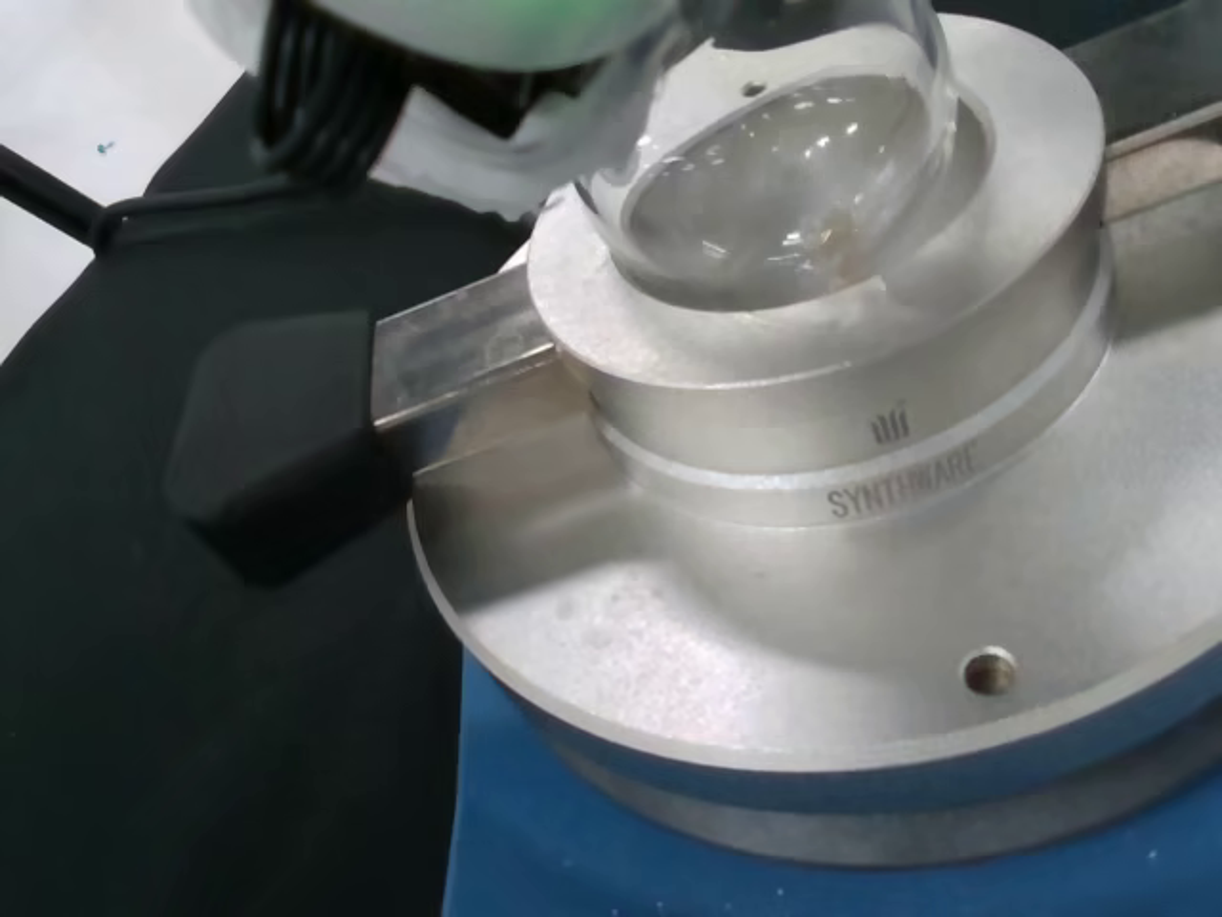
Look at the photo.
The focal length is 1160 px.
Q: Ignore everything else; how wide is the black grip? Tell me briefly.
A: Around 3.1 cm, I'd say.
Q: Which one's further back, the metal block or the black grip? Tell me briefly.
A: The farther one is the black grip.
